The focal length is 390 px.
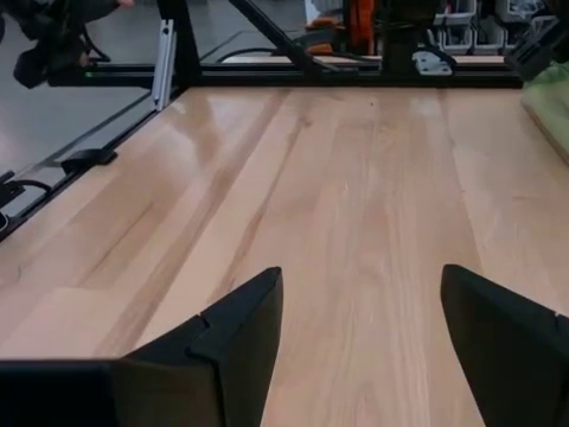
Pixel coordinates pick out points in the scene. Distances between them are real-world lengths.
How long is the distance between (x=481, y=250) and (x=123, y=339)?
27.3 centimetres

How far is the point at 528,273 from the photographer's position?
269 millimetres

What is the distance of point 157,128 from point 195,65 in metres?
0.18

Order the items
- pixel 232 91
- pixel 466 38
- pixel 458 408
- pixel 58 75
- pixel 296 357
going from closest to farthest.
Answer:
pixel 458 408 < pixel 296 357 < pixel 232 91 < pixel 58 75 < pixel 466 38

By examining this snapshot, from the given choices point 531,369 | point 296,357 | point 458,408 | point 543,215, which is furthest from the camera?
point 543,215

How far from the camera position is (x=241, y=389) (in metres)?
0.07

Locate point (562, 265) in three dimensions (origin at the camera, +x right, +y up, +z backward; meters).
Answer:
(0.213, -0.039, -0.271)

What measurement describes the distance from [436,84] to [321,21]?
6.871ft

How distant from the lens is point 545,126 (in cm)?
42.8

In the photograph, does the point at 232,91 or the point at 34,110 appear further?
the point at 34,110

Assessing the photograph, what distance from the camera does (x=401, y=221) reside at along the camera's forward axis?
1.100 ft

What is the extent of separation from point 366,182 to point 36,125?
2.97 metres

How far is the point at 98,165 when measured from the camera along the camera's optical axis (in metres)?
0.48

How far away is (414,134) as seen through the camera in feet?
1.55

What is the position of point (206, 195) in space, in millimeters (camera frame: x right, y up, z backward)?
(-78, 19, -404)

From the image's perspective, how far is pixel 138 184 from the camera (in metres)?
0.43

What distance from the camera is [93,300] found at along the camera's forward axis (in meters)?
0.30

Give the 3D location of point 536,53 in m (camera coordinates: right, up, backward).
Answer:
(0.269, 0.171, -0.383)

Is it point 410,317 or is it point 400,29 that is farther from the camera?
point 400,29

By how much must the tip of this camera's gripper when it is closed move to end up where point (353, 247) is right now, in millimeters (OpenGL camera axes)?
(36, -9, -208)

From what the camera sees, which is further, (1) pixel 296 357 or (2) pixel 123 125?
(2) pixel 123 125

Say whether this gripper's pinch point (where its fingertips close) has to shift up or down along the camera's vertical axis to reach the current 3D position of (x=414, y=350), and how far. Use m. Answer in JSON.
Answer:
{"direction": "down", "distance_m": 0.066}

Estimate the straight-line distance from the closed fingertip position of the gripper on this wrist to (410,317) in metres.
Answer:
0.17

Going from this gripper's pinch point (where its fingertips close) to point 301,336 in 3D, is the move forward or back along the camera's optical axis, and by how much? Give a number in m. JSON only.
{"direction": "forward", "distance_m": 0.145}

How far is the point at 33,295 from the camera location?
0.31 m

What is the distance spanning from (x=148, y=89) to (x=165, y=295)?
0.54 m

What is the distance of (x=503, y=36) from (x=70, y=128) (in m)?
2.73
